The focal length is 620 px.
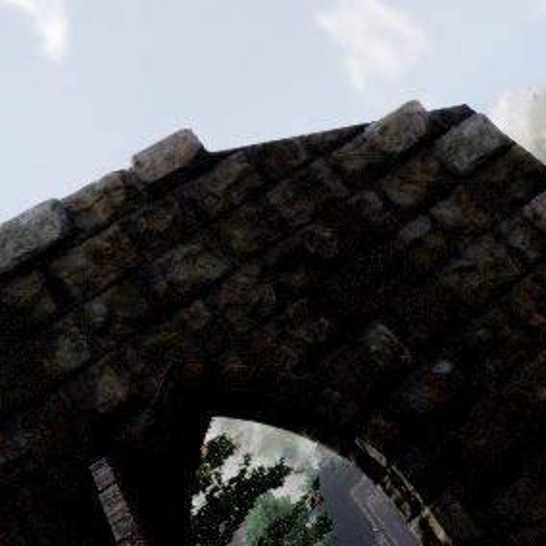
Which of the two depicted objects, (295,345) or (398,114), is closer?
(295,345)

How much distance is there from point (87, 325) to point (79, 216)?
0.94 m

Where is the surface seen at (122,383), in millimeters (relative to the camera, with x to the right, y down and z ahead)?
(-1021, 714, 4863)

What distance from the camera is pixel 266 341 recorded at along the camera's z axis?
15.9 ft

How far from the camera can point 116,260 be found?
5224mm

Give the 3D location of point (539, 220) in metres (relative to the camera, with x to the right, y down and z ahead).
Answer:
(2.19, -0.43, 4.82)

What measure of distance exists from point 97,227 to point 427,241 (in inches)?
106

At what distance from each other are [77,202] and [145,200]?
55 centimetres

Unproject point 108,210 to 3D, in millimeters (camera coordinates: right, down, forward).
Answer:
(-1326, -567, 5400)

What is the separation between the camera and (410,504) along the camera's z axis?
4.49 metres

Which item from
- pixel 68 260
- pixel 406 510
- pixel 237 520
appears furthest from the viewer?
pixel 237 520

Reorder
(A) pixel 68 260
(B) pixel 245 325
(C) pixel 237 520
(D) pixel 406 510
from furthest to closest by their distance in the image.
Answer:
1. (C) pixel 237 520
2. (A) pixel 68 260
3. (B) pixel 245 325
4. (D) pixel 406 510

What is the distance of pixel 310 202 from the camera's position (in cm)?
520

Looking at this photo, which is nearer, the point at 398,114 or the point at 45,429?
the point at 45,429

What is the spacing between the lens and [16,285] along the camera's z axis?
5.25 metres

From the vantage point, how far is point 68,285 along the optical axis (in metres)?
5.20

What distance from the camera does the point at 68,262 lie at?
5.27 metres

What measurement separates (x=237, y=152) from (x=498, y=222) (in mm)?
2344

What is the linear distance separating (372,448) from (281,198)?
2056mm

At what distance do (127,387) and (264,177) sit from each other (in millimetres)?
1890

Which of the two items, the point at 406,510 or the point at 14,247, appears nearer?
the point at 406,510

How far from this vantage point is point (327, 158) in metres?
5.34

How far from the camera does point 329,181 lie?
525cm
